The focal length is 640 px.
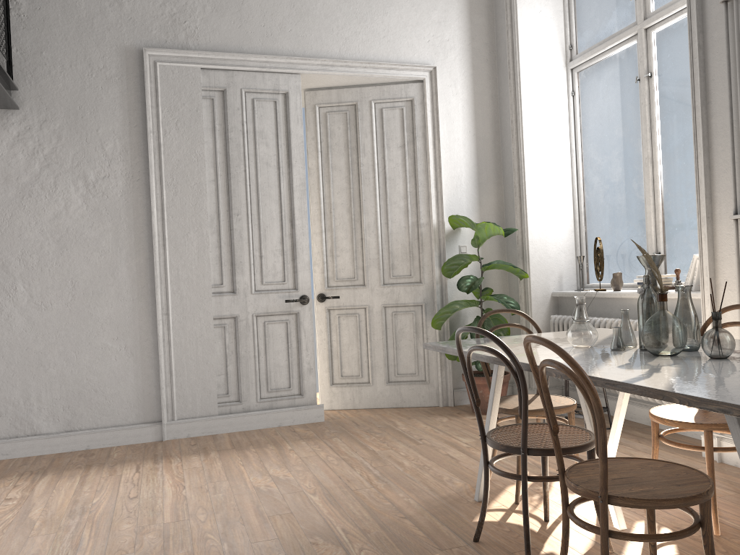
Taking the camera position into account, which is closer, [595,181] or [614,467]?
[614,467]

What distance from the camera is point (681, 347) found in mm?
2336

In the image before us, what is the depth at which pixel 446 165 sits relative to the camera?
18.3 ft

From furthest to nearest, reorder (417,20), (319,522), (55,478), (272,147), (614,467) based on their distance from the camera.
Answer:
1. (417,20)
2. (272,147)
3. (55,478)
4. (319,522)
5. (614,467)

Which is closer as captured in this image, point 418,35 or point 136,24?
point 136,24

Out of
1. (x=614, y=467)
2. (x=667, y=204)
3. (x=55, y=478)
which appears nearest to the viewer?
(x=614, y=467)

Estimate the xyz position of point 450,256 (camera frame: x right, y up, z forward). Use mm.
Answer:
(700, 233, 5564)

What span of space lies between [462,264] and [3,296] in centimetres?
345

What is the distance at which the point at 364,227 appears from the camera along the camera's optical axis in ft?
18.3

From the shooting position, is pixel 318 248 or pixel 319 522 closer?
pixel 319 522

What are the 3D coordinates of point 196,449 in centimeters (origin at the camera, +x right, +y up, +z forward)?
(-121, -116, 446)

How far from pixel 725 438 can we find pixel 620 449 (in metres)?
0.60

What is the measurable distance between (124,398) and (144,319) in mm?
596

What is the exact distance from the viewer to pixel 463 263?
534 cm

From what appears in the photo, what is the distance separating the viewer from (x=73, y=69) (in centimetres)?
465

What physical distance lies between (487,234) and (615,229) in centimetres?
102

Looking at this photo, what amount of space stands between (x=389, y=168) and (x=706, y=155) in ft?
8.64

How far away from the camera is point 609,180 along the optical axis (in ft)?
16.9

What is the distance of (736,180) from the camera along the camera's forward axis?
340 centimetres

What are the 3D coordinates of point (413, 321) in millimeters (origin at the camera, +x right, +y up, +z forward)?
(379, -337, 5551)

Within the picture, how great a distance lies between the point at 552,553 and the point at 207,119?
3922mm

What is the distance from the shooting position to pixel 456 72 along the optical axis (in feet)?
18.4

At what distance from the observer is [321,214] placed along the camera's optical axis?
220 inches
